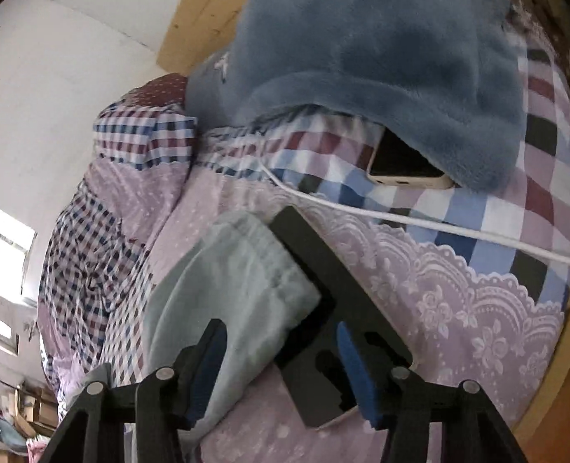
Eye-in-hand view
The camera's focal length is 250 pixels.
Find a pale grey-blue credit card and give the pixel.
can't see any pale grey-blue credit card

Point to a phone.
(x=406, y=170)

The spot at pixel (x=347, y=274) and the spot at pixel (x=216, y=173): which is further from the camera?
spot at pixel (x=216, y=173)

